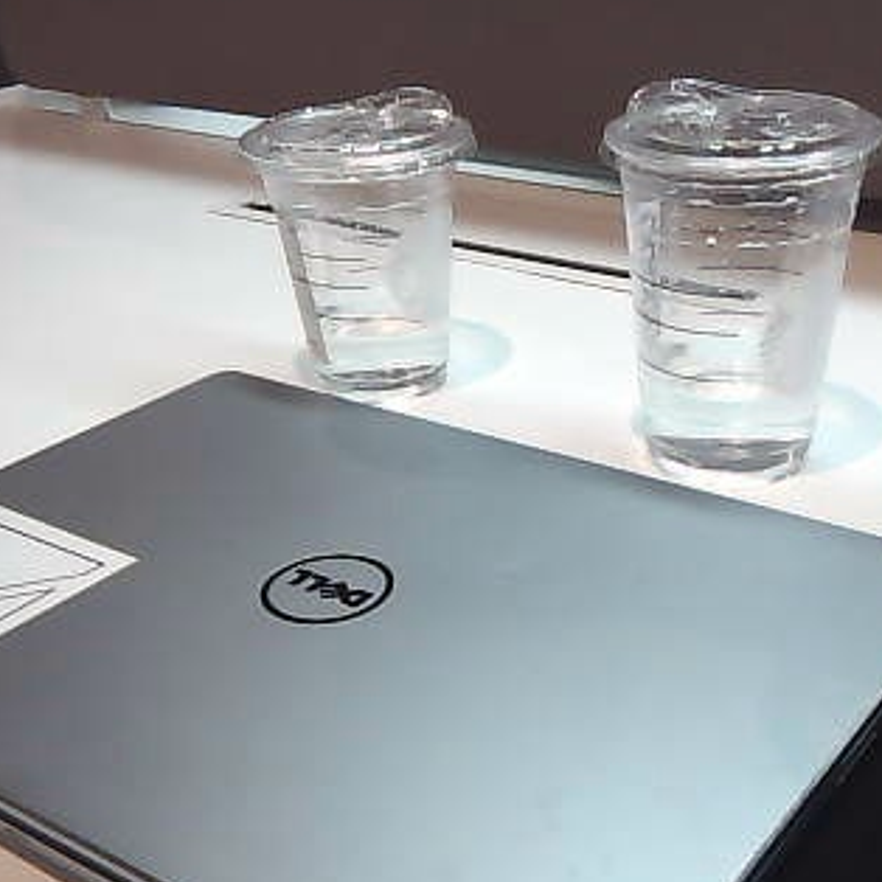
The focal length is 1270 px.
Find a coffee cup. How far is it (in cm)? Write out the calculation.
Position in the image: (363, 237)
Endpoints: (344, 101), (429, 389)
Apparent span = √((429 - 344)² + (389 - 101)²) = 300 px
Physical span ≈ 12.3 cm
Distance from the camera = focal length × physical span / apparent span = 1270 × 12.3 / 300 = 52.1 cm
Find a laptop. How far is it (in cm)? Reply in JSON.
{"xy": [380, 686], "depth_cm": 33.9}
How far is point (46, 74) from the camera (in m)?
1.044
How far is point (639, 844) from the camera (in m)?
0.285
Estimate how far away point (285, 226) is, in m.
0.518
